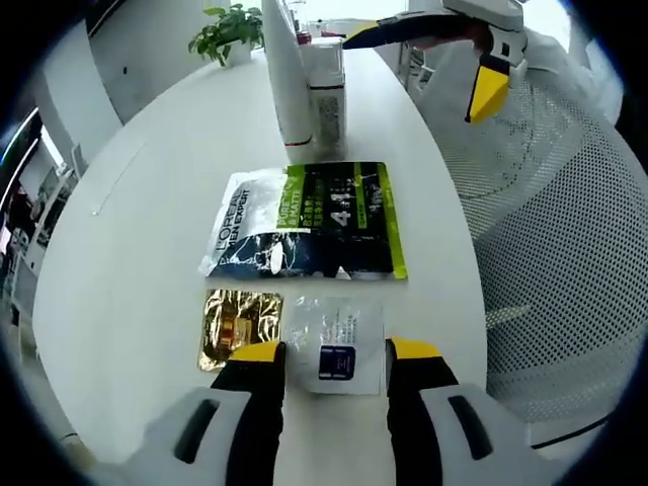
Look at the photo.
1. Give the depth of the spot at 304,246 relative to the camera. Roughly is fine.
The spot at 304,246 sits about 16 cm away.
2. Need depth of the spot at 182,388 from the camera. Roughly is fine.
About 11 cm.
3. Say whether the spot at 294,210 sits closer to the lens than the spot at 354,395 does.
Nope.
4. Roughly how far is the spot at 304,246 from the spot at 154,242 in the actual scene? Roughly is fine.
The distance is about 17 cm.
5. At what distance from the camera does the spot at 182,140 appear? Roughly is fine.
About 28 cm from the camera.
6. Next: the spot at 191,358 or the spot at 154,242, which is closer to the camera?
It's the spot at 191,358.
